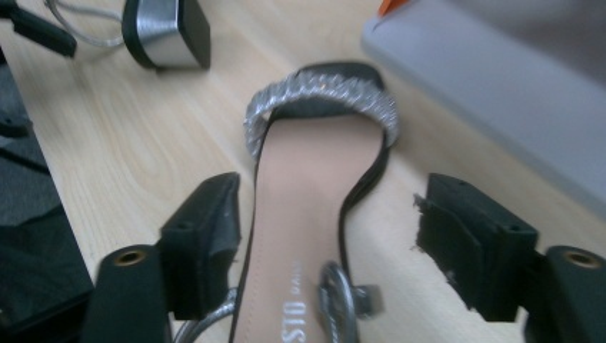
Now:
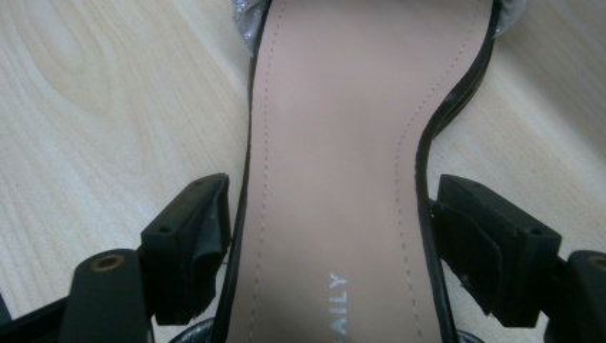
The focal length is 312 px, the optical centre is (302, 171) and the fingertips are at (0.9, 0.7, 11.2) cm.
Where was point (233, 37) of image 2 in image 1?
[246, 154]
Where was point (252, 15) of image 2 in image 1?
[257, 142]
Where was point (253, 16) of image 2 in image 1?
[258, 142]
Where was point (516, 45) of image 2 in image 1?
[404, 150]
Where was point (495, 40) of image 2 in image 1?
[390, 148]
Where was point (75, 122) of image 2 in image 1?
[152, 204]
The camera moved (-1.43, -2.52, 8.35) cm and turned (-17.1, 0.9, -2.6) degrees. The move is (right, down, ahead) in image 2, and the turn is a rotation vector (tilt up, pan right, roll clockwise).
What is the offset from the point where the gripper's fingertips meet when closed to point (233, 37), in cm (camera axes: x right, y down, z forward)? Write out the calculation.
Match in image 1: (246, 154)
Lens distortion: small
Without the rotation = (246, 154) rotated by (17.1, -0.9, 2.6) degrees = (240, 53)
Parallax in y = 53 − 37 = 16 px
Pixels from centre = 53 − 171 = -118 px
Depth = (focal length × move down − pixels from centre × move ahead) / parallax = (312 × (-2.52) − (-118) × 8.35) / 16 = (-786.24 − (-985.3)) / 16 = 199.06 / 16 = 12.4 cm
Right of the camera = (x − centre x) × depth / focal length = (233 − 302) × 12.4 / 312 = -2.7 cm
Down from the camera = (y − centre y) × depth / focal length = (37 − 171) × 12.4 / 312 = -5.3 cm
From the fingertips = (right, down, depth) − fingertips = (-2.7, -5.3, 12.4) − (0.9, 0.7, 11.2) = (-3.6, -6.0, 1.2) cm
Between the fingers? no
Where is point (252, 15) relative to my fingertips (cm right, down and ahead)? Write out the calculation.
Match in image 1: (257, 142)
Lens distortion: small
Without the rotation = (257, 142) rotated by (17.1, -0.9, 2.6) degrees = (252, 40)
Parallax in y = 40 − 15 = 25 px
Pixels from centre = 40 − 171 = -131 px
Depth = (focal length × move down − pixels from centre × move ahead) / parallax = (312 × (-2.52) − (-131) × 8.35) / 25 = (-786.24 − (-1093.85)) / 25 = 307.61 / 25 = 12.3 cm
Right of the camera = (x − centre x) × depth / focal length = (252 − 302) × 12.3 / 312 = -2.0 cm
Down from the camera = (y − centre y) × depth / focal length = (15 − 171) × 12.3 / 312 = -6.2 cm
From the fingertips = (right, down, depth) − fingertips = (-2.0, -6.2, 12.3) − (0.9, 0.7, 11.2) = (-2.9, -6.9, 1.1) cm
Between the fingers? no
